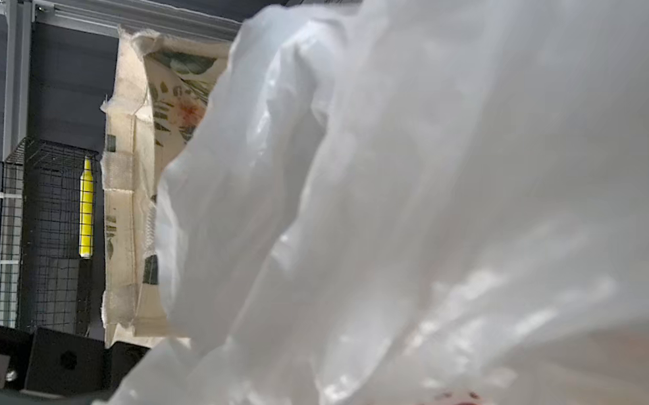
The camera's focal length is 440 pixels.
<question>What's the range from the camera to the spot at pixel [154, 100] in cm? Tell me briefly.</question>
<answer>29.2cm, roughly.</answer>
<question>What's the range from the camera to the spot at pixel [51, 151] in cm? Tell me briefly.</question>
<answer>60.2cm, roughly.</answer>
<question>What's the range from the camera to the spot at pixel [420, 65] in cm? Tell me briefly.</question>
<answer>7.2cm, roughly.</answer>
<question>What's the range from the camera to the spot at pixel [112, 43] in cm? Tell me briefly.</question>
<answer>68.5cm, roughly.</answer>
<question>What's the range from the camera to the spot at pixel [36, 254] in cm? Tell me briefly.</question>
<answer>57.0cm, roughly.</answer>
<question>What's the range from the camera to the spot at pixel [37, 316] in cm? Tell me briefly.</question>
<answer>56.0cm, roughly.</answer>
